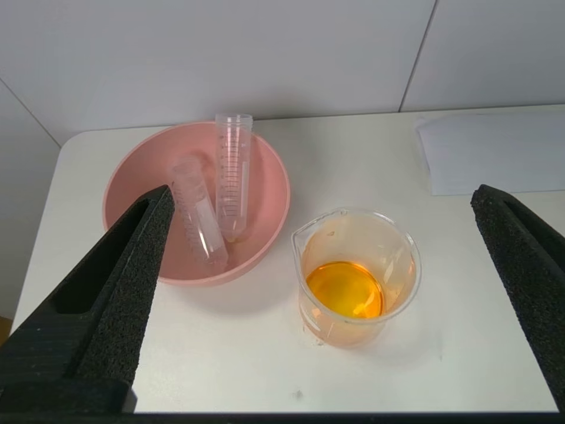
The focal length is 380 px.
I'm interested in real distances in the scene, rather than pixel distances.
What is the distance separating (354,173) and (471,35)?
0.562 ft

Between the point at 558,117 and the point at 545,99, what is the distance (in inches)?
1.09

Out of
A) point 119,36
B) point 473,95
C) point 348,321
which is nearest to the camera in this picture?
point 348,321

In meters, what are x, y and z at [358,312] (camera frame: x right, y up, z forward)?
(0.067, -0.088, 0.331)

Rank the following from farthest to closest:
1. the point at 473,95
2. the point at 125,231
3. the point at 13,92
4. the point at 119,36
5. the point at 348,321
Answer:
the point at 473,95 > the point at 13,92 > the point at 119,36 > the point at 348,321 > the point at 125,231

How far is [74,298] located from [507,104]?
49.7 cm

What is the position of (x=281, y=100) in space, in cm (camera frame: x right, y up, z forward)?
(-0.1, 12.1, 41.3)

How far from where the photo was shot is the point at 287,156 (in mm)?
414

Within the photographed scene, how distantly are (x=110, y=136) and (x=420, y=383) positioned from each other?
39.9 cm

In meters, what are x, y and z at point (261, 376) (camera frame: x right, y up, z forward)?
(-0.017, -0.136, 0.315)

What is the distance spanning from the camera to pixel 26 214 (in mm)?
550

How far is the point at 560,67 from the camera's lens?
391mm

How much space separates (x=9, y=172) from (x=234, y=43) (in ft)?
1.081

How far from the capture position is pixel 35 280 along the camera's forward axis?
360 millimetres

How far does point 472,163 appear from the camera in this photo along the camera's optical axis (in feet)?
1.300

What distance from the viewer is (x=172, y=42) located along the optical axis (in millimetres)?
338

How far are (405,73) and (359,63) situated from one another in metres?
0.054

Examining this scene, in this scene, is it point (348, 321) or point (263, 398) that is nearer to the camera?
point (348, 321)

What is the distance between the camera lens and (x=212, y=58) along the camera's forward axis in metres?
0.357

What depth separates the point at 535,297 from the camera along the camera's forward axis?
87 millimetres

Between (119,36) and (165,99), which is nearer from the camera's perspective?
(119,36)

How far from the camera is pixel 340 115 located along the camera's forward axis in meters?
0.441

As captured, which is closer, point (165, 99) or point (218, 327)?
point (218, 327)
